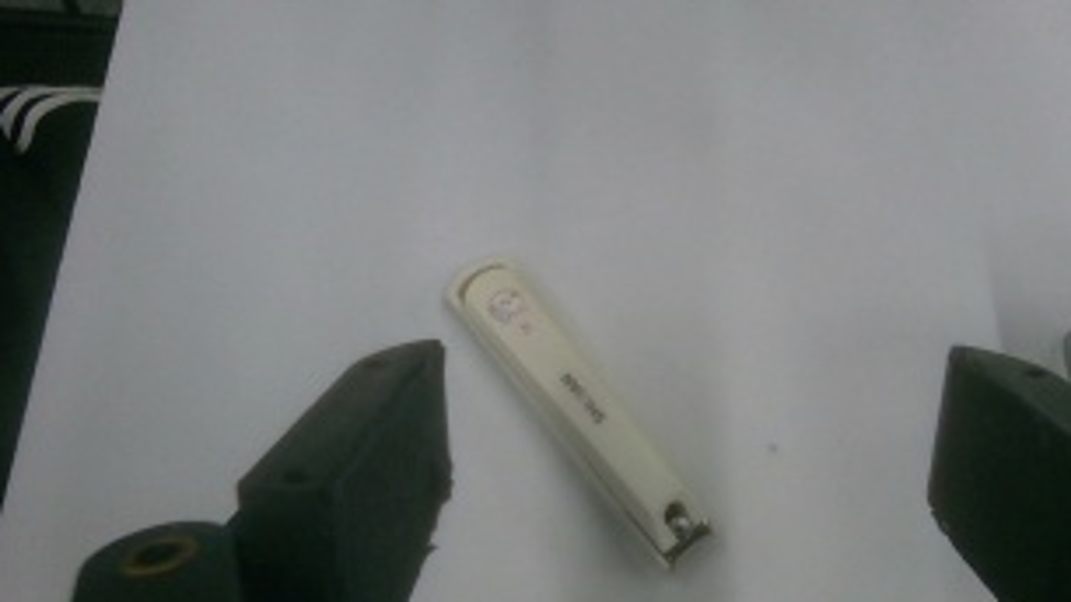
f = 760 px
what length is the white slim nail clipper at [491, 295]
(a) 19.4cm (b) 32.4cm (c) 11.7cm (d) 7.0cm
d
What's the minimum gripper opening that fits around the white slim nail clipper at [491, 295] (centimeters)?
1.3cm.
